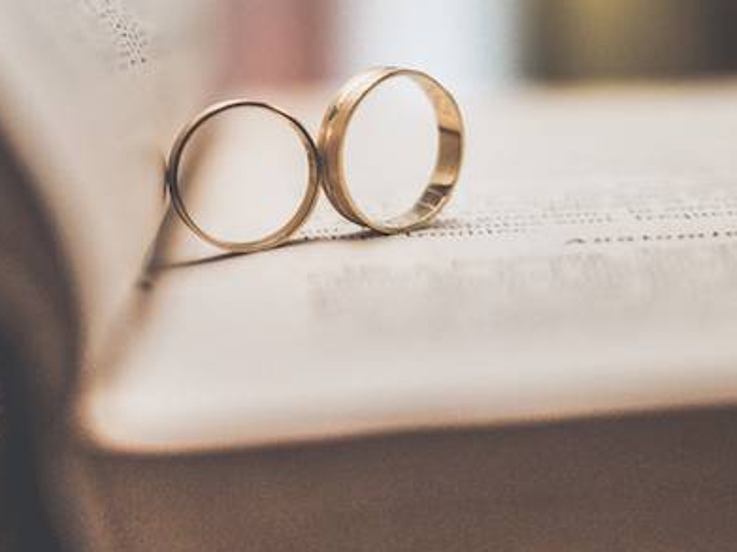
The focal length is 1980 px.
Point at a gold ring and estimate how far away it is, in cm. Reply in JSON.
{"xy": [442, 149], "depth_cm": 24.4}
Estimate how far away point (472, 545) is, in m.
0.22
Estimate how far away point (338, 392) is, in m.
0.22
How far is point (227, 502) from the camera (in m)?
0.22
